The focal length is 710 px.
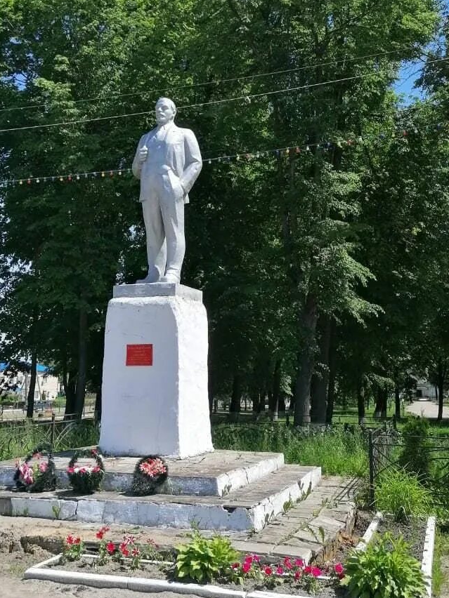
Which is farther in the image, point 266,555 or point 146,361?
point 146,361

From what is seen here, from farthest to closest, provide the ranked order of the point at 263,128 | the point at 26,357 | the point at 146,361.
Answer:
the point at 26,357
the point at 263,128
the point at 146,361

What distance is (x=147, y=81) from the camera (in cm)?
1911

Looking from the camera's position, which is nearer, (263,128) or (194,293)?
(194,293)

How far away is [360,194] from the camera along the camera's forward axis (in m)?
19.6

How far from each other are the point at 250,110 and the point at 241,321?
5520 millimetres

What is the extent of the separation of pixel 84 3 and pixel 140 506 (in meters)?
16.0

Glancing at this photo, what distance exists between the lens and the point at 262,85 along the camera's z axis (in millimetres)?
17597

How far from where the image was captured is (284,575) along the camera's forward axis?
18.5 ft

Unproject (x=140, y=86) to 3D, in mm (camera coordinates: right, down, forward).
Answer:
(-2276, -5789, 19148)

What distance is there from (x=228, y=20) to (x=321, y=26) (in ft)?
7.33

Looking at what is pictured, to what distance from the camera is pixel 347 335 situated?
2078 cm

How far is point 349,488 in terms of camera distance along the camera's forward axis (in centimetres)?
915

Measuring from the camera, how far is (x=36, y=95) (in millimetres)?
20180

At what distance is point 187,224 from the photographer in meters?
19.4

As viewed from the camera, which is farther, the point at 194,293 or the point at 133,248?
the point at 133,248

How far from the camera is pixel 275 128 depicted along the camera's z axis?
1767 cm

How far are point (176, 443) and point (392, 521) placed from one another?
2.59 metres

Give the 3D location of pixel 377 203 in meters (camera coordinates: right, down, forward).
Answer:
(4.26, -2.68, 19.99)

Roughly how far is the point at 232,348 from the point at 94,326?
13.2 feet

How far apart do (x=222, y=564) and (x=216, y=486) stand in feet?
5.24

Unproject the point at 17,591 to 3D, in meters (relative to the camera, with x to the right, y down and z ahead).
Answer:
(-1.62, 2.30, 5.58)

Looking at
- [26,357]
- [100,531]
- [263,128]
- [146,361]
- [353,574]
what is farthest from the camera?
[26,357]
